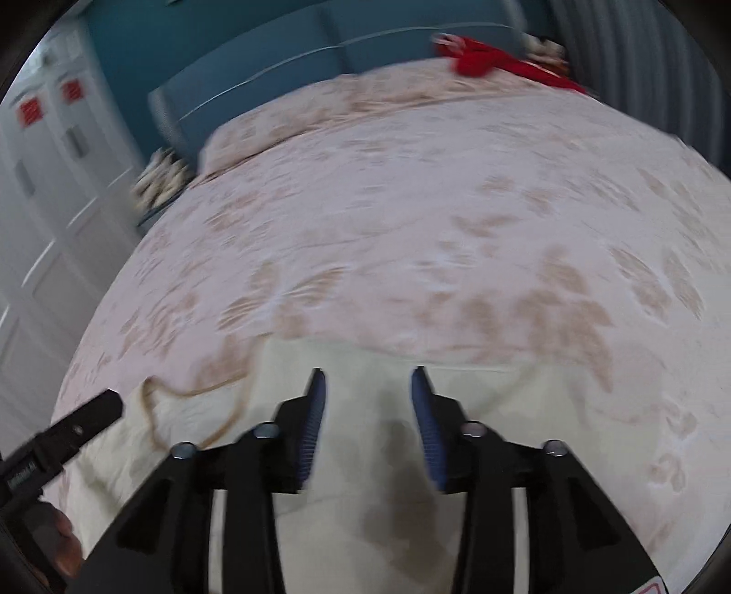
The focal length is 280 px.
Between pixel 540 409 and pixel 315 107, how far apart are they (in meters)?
1.06

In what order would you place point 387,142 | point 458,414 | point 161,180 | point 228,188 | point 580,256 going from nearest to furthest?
point 458,414 < point 580,256 < point 387,142 < point 228,188 < point 161,180

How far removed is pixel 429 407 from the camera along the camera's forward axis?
94 mm

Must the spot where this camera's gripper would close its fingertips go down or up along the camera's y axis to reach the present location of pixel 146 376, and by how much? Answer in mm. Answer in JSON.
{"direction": "down", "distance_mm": 53}

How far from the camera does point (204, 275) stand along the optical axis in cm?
37.7

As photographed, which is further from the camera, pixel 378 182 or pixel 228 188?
pixel 228 188

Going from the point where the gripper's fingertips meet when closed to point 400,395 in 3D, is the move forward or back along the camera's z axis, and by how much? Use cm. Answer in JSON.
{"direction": "forward", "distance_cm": 4.4}

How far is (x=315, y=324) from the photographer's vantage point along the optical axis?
0.24 metres

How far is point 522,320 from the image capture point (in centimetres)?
18.6

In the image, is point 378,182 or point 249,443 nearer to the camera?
point 249,443

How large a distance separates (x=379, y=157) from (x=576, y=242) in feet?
1.23

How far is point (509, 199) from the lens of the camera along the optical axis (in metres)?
0.28

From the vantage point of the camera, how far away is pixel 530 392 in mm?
151

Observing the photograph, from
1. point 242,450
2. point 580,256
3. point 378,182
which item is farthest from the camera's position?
point 378,182

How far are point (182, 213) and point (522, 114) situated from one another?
3.377 ft

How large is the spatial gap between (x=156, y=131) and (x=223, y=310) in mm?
1723

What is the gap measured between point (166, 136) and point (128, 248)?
665 millimetres

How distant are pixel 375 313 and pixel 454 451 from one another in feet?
0.55

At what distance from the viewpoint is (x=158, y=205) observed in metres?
1.19

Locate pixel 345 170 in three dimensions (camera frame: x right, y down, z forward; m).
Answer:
(-0.038, -0.246, 0.470)

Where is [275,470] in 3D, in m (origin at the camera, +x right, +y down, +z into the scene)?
(-0.025, 0.046, 0.067)

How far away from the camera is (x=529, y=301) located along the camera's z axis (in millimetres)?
193

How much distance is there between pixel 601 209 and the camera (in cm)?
23.4

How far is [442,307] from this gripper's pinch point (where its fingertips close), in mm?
110

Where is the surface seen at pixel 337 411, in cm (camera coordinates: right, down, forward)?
(-1.9, 6.8, 17.6)

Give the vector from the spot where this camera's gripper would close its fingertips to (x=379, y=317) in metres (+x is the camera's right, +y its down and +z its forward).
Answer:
(0.009, -0.028, 0.099)

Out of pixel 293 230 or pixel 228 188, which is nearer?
pixel 293 230
